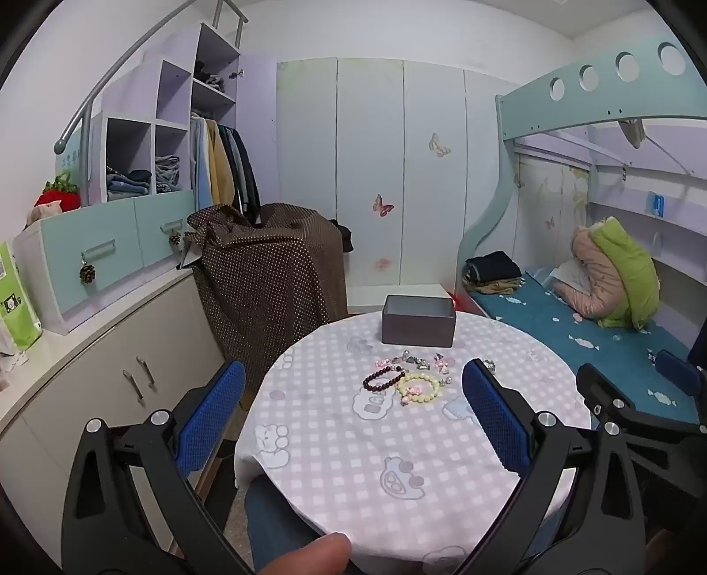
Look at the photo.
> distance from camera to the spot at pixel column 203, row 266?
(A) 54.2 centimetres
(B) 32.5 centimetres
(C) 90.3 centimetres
C
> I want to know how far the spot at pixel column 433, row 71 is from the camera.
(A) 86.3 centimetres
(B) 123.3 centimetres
B
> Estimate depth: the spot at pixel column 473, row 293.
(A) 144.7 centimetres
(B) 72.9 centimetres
A
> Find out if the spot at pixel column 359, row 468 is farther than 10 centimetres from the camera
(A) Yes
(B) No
A
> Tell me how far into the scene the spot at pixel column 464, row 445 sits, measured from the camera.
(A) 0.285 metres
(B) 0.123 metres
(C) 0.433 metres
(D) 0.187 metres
A
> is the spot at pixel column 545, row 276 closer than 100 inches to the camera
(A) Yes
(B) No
A
